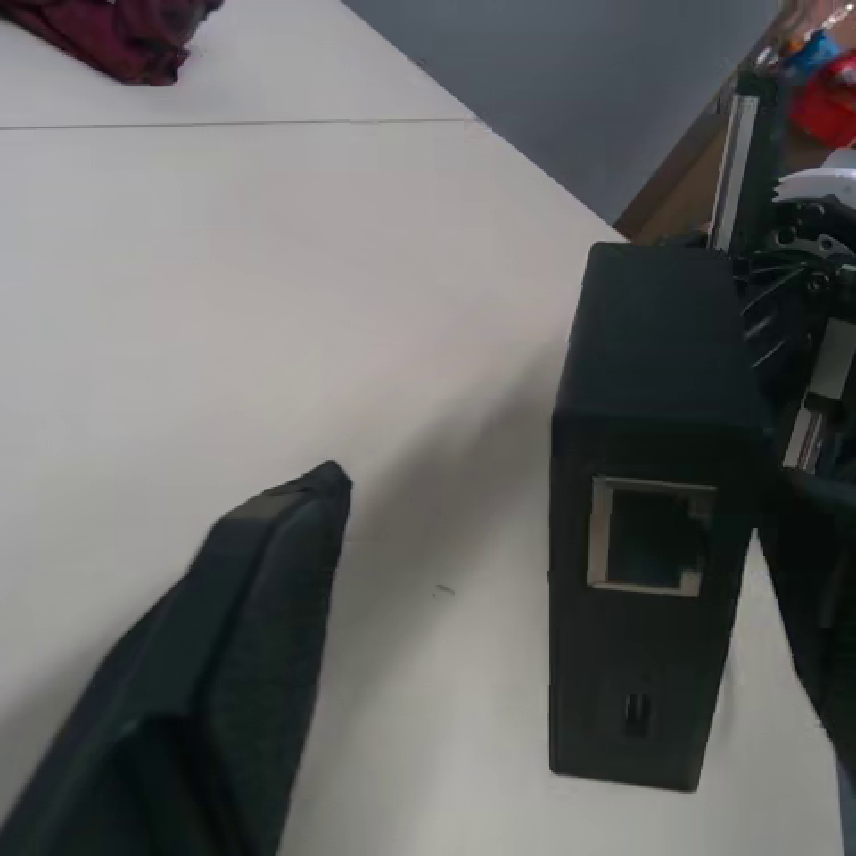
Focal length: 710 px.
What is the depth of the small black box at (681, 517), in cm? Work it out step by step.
Real size ≈ 2.4 cm
Endpoints: (549, 512), (754, 521)
Size in the image = sqrt((754 - 549)^2 + (521 - 512)^2) = 205 px
Depth = focal length * real size / size in the image = 710 * 2.4 / 205 = 8.3 cm
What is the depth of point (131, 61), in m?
0.314
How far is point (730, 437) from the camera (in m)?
0.078
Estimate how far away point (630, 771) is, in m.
0.105
